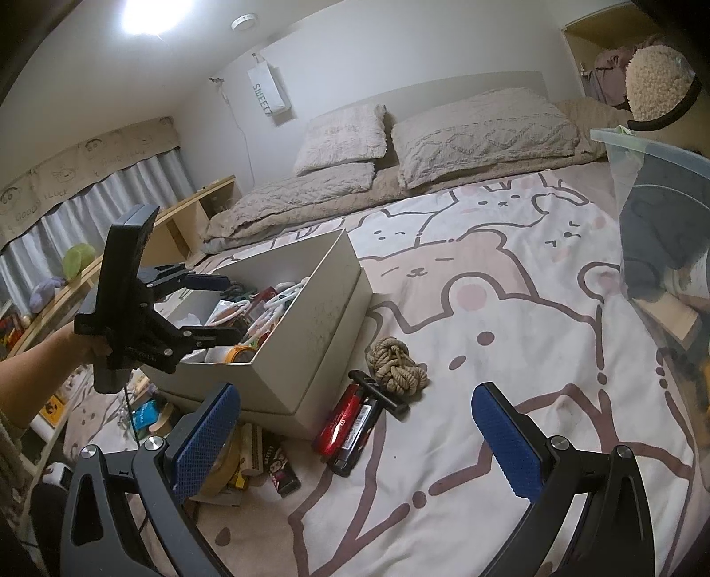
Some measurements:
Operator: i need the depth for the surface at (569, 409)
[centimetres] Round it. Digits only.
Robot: 17
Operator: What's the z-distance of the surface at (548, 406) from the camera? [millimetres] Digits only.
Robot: 179
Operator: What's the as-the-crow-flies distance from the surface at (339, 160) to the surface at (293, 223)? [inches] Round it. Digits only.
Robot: 12
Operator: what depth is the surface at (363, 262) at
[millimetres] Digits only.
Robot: 558
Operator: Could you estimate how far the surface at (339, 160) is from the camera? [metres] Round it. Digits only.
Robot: 0.97
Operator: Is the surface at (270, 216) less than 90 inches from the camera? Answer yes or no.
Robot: yes
